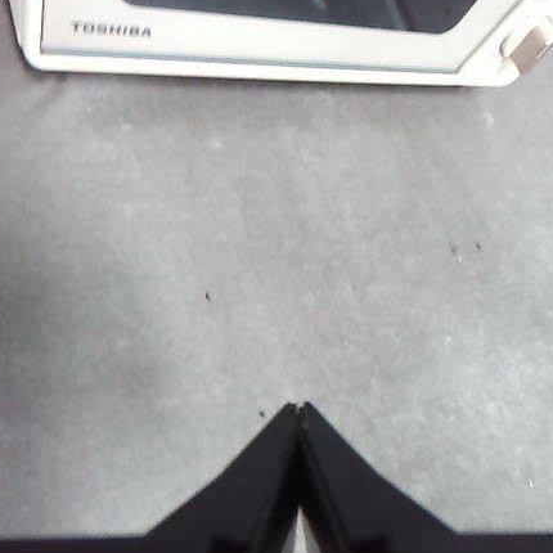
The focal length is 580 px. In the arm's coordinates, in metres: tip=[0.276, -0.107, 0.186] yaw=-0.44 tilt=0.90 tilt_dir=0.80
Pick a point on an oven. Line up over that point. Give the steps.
Oven: at (261, 40)
Spot straight below the gripper: (160, 518)
Gap right in the image ≈ 0.020 m
Gap up in the image ≈ 0.257 m
Image right, in the arm's axes = (cos(yaw), sin(yaw)) = (cos(-0.44), sin(-0.44)) = (0.905, -0.426)
Image up, in the arm's axes = (-sin(yaw), cos(yaw)) = (0.426, 0.905)
Move = gap right × image right + gap up × image up = 0.020 × (0.905, -0.426) + 0.257 × (0.426, 0.905) = (0.128, 0.224) m
Goal = tip + move = (0.276, -0.107) + (0.128, 0.224) = (0.404, 0.117) m
Distance to move = √(0.128² + 0.224²) = 0.258 m
Lined up to begin with (within 0.02 m)? 0.258 ≥ 0.02, so no
